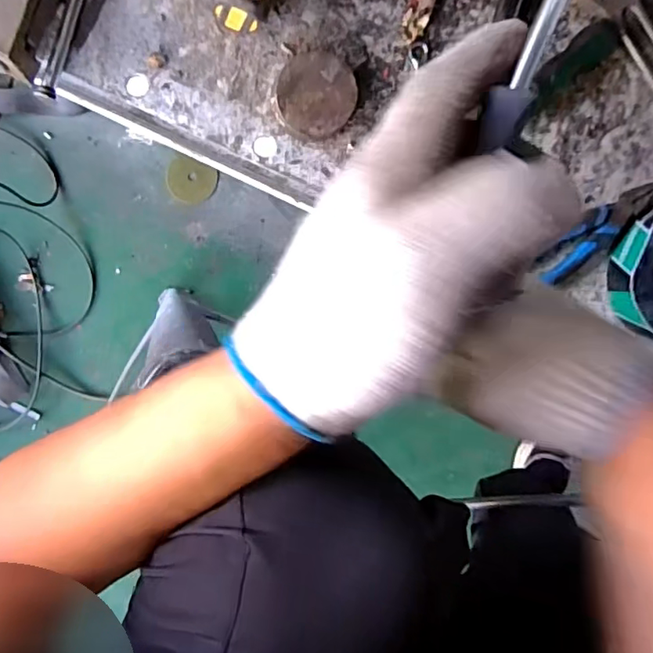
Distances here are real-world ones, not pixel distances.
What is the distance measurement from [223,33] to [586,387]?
479 millimetres

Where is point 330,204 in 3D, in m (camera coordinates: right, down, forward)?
(-0.002, -0.042, 0.197)

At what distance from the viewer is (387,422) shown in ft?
3.906

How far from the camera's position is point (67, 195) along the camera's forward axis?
100.6 cm

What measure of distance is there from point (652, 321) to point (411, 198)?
538mm

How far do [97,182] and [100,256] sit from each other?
0.482ft

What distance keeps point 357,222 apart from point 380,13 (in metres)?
0.502

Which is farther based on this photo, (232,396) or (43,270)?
(43,270)

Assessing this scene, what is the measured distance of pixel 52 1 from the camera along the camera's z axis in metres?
0.505

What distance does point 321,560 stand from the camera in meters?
0.227

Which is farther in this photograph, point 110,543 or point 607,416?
point 607,416

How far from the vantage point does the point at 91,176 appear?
1.016 meters

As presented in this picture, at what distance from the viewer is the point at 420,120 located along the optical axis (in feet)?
0.679

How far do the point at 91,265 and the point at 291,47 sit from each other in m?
0.649

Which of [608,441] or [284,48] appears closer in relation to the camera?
[608,441]

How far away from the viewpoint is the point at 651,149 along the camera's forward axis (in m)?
0.681

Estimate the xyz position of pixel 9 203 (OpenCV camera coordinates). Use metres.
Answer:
(-0.623, -0.242, 0.961)

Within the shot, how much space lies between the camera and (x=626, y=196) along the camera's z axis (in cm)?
67.2

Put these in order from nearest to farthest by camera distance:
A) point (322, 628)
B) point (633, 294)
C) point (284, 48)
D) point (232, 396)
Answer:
1. point (232, 396)
2. point (322, 628)
3. point (284, 48)
4. point (633, 294)

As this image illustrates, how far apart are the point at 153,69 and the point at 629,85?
1.621 feet

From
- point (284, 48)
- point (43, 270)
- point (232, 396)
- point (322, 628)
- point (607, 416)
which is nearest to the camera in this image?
point (232, 396)

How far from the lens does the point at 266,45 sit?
1.875 feet

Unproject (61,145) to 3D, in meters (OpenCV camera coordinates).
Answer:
(-0.524, -0.357, 0.991)
